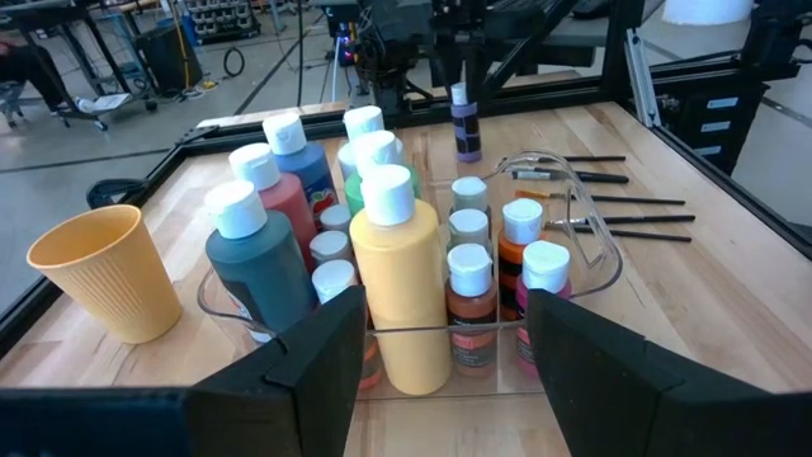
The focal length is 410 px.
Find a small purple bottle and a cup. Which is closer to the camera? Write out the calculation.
Small purple bottle: at (463, 109), depth ≈ 51.7 cm
Cup: at (108, 273), depth ≈ 31.2 cm
Depths: 31.2 < 51.7
Answer: cup
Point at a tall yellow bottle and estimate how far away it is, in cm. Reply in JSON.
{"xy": [393, 227], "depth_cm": 21.5}
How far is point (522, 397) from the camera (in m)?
0.283
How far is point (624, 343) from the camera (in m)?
0.073
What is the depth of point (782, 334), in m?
0.294
